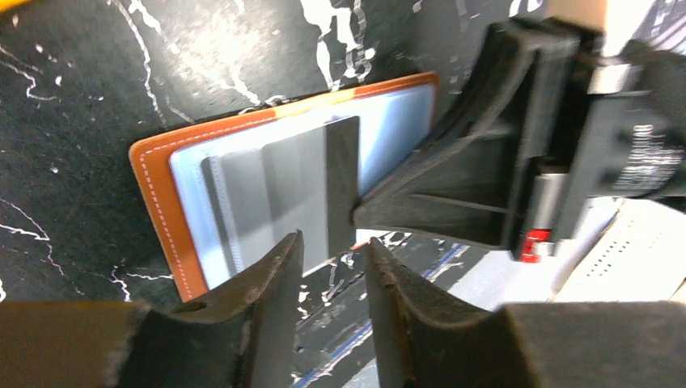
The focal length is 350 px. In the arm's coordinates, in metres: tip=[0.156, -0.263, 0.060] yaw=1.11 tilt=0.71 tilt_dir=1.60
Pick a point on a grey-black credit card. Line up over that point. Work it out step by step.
Grey-black credit card: at (281, 185)
Spot straight below the gripper: (291, 205)
Error right in the image ≈ -0.005 m
Error up in the image ≈ 0.012 m
Image right, in the arm's axes = (cos(yaw), sin(yaw)) = (cos(1.11), sin(1.11)) = (0.445, 0.896)
Image up, in the arm's axes = (-sin(yaw), cos(yaw)) = (-0.896, 0.445)
Move = error right × image right + error up × image up = -0.005 × (0.445, 0.896) + 0.012 × (-0.896, 0.445) = (-0.013, 0.001) m
New position = tip + move = (0.156, -0.263) + (-0.013, 0.001) = (0.143, -0.262) m
Length of the move = √((-0.013)² + 0.001²) = 0.013 m
Already lined up (within 0.02 m)? 0.013 < 0.02, so yes
